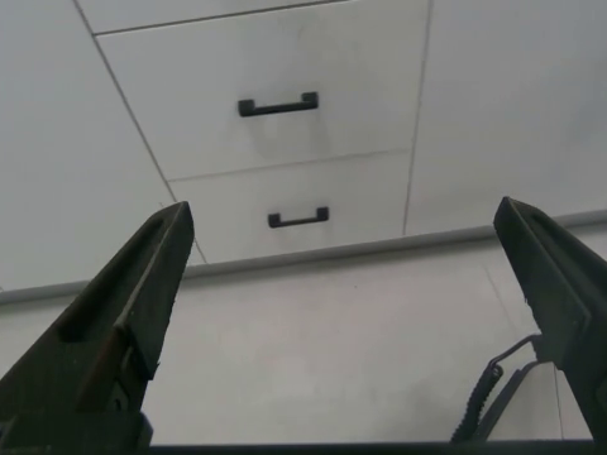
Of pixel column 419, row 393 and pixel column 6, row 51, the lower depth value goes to pixel column 6, row 51.
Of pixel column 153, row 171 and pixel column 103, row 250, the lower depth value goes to pixel column 153, row 171.
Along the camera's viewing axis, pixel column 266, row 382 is 71 cm out.
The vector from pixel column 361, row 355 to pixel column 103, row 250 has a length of 47 cm.
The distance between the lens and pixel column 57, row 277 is 75 cm.
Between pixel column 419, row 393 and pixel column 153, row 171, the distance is 54 cm.
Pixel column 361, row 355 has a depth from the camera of 72 cm.
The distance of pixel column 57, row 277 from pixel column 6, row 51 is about 44 cm.
